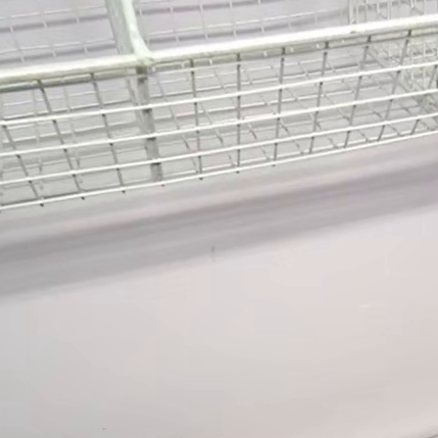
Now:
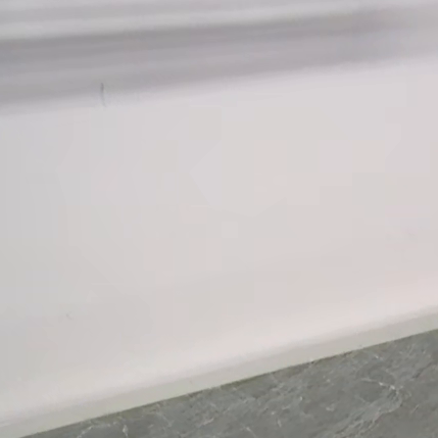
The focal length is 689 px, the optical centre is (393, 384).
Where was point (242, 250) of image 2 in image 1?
[330, 372]
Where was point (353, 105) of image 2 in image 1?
[431, 241]
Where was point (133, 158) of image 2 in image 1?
[237, 304]
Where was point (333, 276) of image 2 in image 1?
[413, 387]
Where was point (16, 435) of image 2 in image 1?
out of view
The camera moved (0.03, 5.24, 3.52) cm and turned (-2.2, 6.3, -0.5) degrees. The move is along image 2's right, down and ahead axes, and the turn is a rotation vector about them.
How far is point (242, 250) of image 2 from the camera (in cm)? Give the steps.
Same point in image 1: (330, 372)
Lens distortion: small, but non-square pixels can throw off triangulation
Depth: about 43.6 cm
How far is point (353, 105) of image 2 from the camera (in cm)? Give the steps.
Same point in image 1: (431, 241)
Lens distortion: small, but non-square pixels can throw off triangulation
Depth: about 41.8 cm
